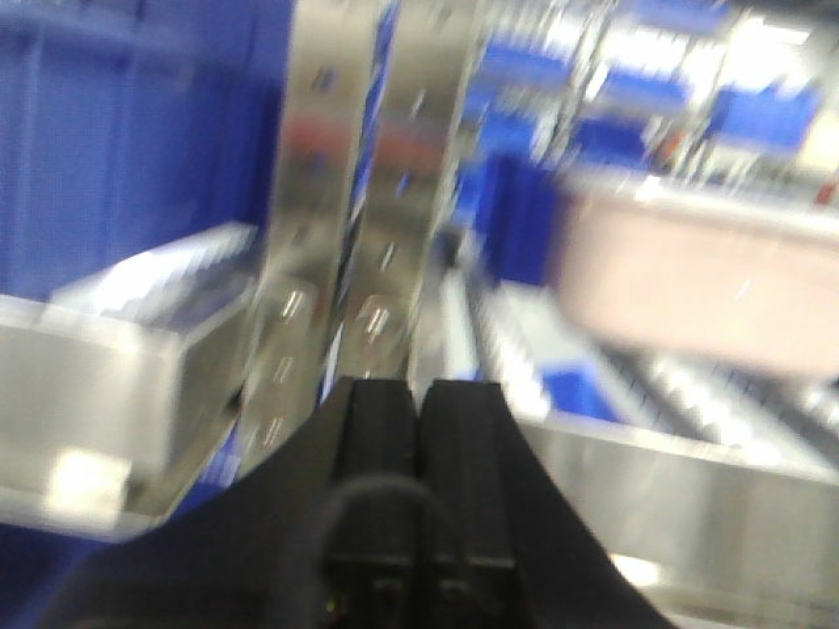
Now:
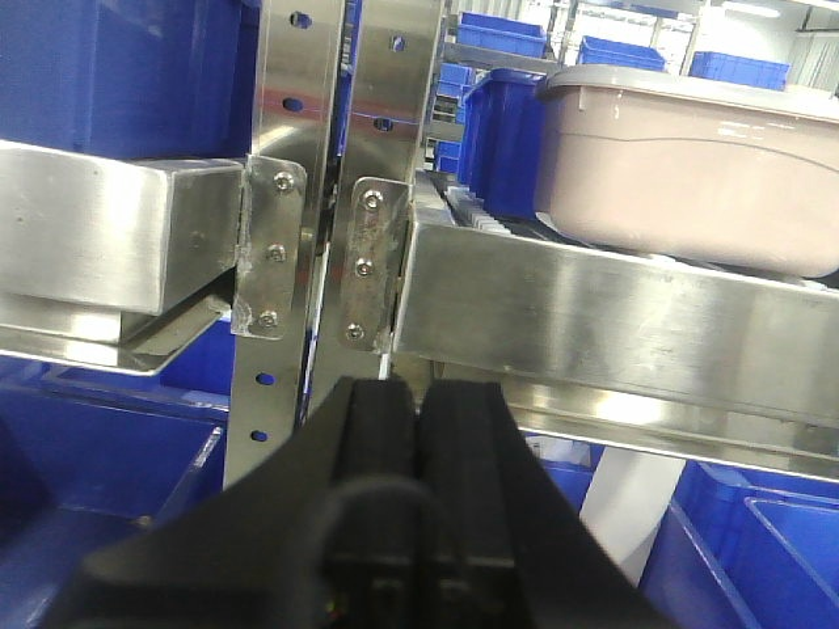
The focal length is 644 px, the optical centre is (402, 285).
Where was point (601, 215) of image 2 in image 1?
[603, 316]
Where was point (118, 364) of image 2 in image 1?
[121, 510]
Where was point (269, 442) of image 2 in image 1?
hidden
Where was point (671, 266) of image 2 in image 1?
[653, 444]
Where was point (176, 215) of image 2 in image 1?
[181, 377]
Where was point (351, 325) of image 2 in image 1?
hidden
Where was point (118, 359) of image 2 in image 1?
[121, 504]
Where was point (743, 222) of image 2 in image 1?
[745, 330]
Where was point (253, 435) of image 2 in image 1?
hidden
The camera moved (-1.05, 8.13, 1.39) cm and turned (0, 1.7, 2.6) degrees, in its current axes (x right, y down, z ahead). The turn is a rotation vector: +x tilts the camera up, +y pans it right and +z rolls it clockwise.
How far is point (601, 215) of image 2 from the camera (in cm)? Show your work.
In image 1: (603, 316)
Lens distortion: small
Corrected for the turn = (603, 316) rotated by (0, -1.7, -2.6) degrees = (583, 307)
Disparity in y = 307 - 215 = 92 px
Pixels from centre = 307 - 285 = 22 px
Depth = (focal length * move down - pixels from centre * move ahead) / disparity = (644 * 8.13 - 22 * 1.39) / 92 = (5235.72 - 30.58) / 92 = 5205.14 / 92 = 56.6 cm
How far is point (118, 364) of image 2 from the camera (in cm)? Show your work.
In image 1: (121, 510)
Lens distortion: small
Corrected for the turn = (121, 510) rotated by (0, -1.7, -2.6) degrees = (109, 526)
Disparity in y = 526 - 364 = 162 px
Pixels from centre = 526 - 285 = 241 px
Depth = (focal length * move down - pixels from centre * move ahead) / disparity = (644 * 8.13 - 241 * 1.39) / 162 = (5235.72 - 334.99) / 162 = 4900.73 / 162 = 30.3 cm
